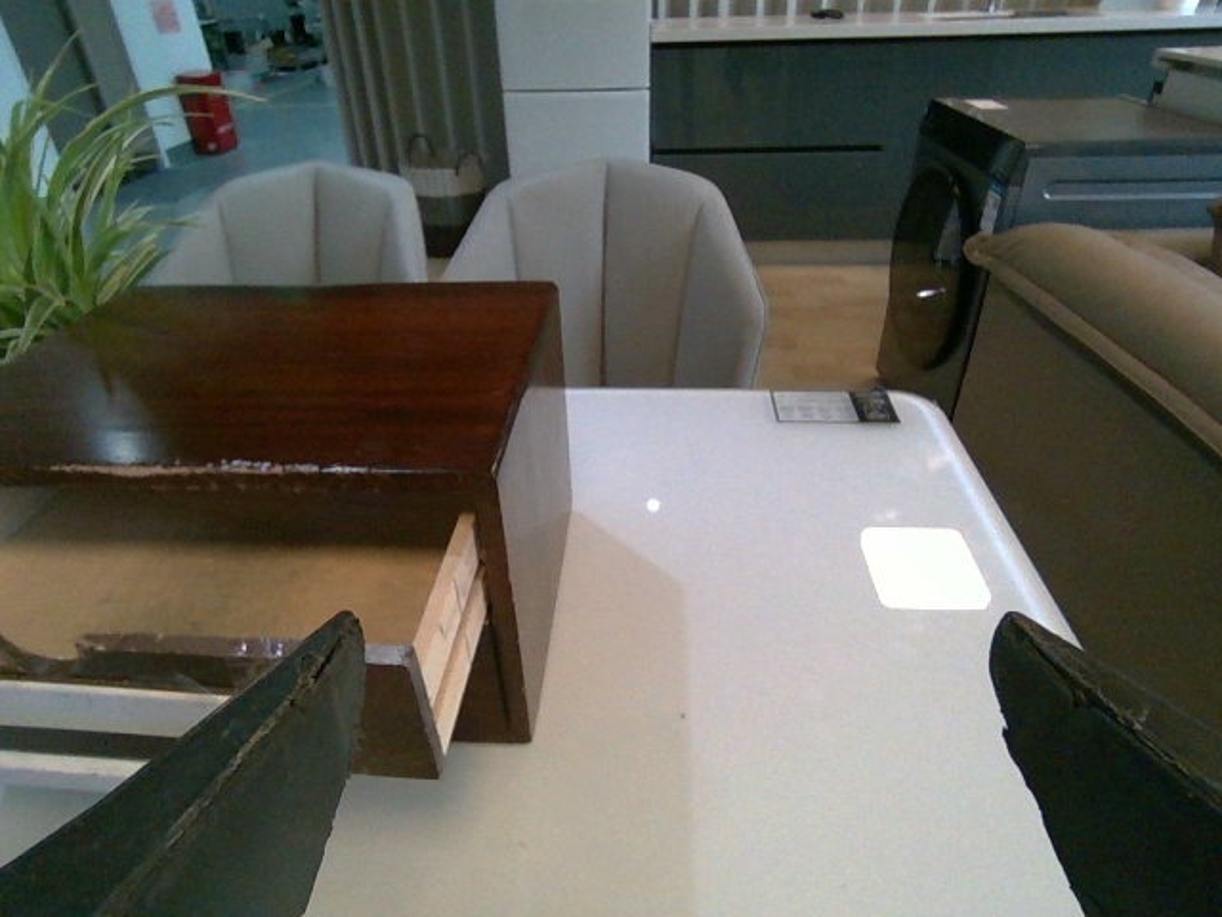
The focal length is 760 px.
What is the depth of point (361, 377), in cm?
44.7
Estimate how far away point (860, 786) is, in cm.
46.7
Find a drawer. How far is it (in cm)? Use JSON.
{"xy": [159, 593], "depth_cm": 42.4}
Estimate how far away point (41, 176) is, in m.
0.696
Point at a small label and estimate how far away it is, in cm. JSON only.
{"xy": [871, 405], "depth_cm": 85.7}
